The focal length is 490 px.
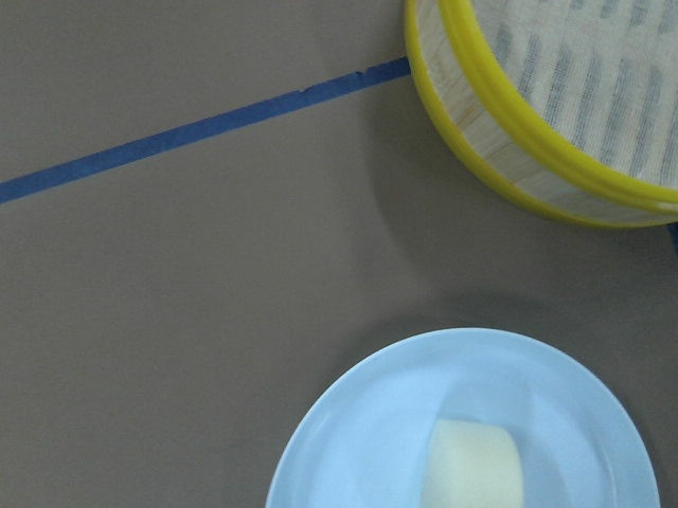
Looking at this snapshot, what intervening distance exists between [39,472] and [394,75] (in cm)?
26.3

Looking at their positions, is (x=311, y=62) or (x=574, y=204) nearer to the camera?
(x=574, y=204)

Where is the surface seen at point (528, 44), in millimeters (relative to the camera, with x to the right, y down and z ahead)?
(91, -102, 237)

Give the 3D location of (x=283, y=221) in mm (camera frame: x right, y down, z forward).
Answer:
(-28, -17, 249)

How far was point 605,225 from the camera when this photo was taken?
25.3 centimetres

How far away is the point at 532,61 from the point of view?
9.32 inches

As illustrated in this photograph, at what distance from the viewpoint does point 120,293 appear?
0.241m

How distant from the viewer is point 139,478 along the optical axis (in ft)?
0.774

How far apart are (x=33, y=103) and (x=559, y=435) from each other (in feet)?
1.022

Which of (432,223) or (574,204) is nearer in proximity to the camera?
(574,204)

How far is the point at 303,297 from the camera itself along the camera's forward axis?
9.75 inches

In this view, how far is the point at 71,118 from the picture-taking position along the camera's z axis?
0.244 meters

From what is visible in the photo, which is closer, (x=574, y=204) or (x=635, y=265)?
(x=574, y=204)

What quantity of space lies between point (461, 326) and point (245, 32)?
18.9 centimetres

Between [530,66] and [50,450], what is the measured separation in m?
0.295

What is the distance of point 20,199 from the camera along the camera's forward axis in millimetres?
240

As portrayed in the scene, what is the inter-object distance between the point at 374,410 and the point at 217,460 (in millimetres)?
80

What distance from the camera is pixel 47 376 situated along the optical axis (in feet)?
0.773

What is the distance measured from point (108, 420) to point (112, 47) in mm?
186

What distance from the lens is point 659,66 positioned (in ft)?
0.795

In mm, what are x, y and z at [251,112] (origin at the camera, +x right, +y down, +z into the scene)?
(-45, -73, 252)
